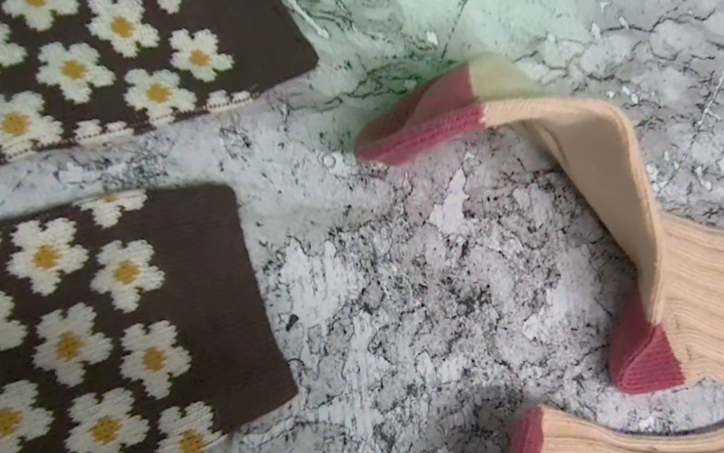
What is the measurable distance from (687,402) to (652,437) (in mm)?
26

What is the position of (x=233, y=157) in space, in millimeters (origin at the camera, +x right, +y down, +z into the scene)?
(-41, -19, 207)

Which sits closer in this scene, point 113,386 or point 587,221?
point 113,386

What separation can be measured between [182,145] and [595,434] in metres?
0.172

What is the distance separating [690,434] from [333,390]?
15.2 centimetres

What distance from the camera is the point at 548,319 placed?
0.226 meters

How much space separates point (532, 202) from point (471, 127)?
0.062m

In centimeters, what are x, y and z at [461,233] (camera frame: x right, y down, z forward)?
(3.8, 0.4, 22.6)

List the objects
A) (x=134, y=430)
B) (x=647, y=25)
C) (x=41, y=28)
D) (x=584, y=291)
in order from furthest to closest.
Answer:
(x=647, y=25), (x=584, y=291), (x=41, y=28), (x=134, y=430)

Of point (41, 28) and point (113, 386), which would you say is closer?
point (113, 386)

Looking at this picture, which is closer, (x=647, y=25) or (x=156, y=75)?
(x=156, y=75)

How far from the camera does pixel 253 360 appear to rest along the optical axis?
182mm

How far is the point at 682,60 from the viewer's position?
0.297m

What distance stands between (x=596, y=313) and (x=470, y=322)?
0.189ft

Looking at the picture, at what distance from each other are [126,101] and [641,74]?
8.66 inches

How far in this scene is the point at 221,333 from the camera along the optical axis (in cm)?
18.1

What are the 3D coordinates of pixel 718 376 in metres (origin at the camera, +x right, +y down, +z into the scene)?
(0.150, 0.059, 0.239)

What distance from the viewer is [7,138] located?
0.573ft

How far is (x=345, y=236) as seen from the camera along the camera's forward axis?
0.689ft

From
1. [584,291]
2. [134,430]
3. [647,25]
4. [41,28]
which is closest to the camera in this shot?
[134,430]

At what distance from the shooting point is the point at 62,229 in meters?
0.179

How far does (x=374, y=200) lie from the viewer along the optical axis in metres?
0.218

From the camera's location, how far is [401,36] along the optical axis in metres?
0.245
